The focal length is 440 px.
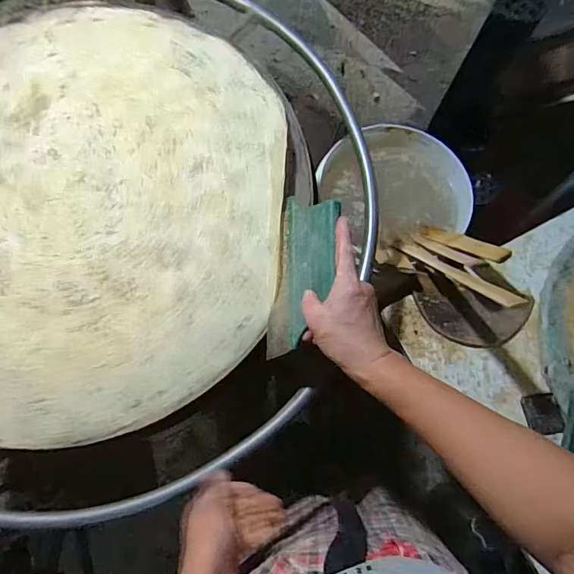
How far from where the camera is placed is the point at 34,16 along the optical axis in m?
0.674

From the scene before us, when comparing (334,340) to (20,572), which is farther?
(20,572)

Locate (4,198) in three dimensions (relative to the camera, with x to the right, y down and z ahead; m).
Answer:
(-0.375, -0.118, 0.570)

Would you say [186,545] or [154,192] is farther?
[154,192]

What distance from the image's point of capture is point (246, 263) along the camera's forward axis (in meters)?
0.557

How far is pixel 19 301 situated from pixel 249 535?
0.397 metres

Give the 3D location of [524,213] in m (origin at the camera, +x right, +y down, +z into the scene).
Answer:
(0.699, -0.218, 1.317)

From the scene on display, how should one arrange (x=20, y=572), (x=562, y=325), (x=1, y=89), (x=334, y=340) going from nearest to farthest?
(x=334, y=340), (x=1, y=89), (x=562, y=325), (x=20, y=572)

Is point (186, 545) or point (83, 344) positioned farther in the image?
point (83, 344)

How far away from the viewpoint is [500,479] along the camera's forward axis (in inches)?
13.21

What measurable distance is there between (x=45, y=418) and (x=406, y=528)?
0.456m

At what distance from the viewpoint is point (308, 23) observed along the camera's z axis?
2.874 ft

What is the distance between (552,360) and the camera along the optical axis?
0.713 meters

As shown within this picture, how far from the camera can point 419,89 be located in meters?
0.886

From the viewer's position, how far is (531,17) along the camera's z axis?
33.64 inches

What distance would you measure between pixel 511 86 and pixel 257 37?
598 millimetres

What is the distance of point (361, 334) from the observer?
413 mm

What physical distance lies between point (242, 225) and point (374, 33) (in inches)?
20.67

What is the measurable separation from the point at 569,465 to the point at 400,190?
24.37 inches

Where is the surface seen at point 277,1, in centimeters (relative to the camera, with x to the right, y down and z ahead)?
(-1.9, -55.6, 85.2)

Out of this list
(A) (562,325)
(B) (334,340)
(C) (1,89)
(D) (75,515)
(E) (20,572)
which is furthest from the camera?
(E) (20,572)

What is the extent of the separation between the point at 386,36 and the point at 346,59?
0.104 metres

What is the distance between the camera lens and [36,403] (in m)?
0.503
